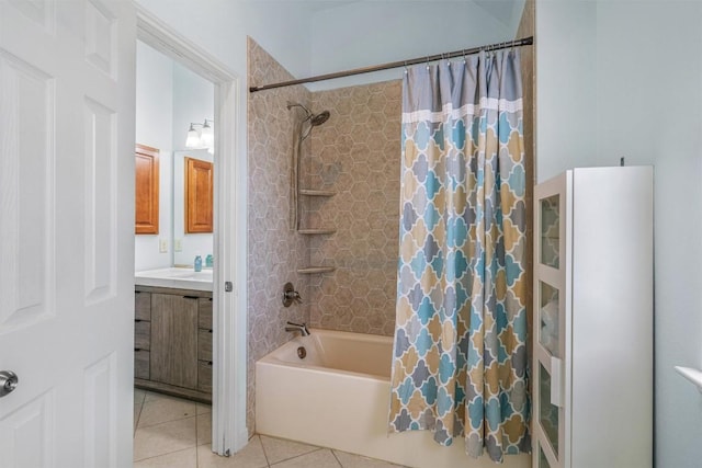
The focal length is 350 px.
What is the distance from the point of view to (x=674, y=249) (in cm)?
102

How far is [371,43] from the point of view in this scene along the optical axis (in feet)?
8.96

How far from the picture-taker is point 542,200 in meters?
1.41

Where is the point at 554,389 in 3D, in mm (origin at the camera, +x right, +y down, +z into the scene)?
(681, 521, 1175)

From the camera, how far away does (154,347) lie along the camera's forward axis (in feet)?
8.73

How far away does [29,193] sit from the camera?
2.73 feet

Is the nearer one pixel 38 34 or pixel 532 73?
pixel 38 34

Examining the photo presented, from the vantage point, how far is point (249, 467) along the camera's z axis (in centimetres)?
187

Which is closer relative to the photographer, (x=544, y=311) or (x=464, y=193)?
(x=544, y=311)

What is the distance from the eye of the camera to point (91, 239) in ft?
3.36

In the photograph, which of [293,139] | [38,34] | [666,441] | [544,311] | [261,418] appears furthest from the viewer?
[293,139]

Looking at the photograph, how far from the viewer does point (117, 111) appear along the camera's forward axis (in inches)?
44.8

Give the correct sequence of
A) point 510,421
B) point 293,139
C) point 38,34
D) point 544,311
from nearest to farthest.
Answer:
point 38,34 → point 544,311 → point 510,421 → point 293,139

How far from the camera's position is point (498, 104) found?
167cm

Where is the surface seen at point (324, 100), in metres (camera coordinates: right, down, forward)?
(-0.22, -1.07, 2.82)

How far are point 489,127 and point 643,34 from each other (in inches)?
23.9

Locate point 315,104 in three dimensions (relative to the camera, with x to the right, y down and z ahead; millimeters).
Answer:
(-289, -1049, 2844)

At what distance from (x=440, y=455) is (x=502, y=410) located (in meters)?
0.43

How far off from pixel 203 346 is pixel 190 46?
1.93m

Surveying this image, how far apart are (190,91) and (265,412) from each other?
2.87m

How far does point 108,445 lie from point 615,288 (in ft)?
5.48

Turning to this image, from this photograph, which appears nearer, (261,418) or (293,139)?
(261,418)

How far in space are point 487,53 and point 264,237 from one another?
5.32 feet
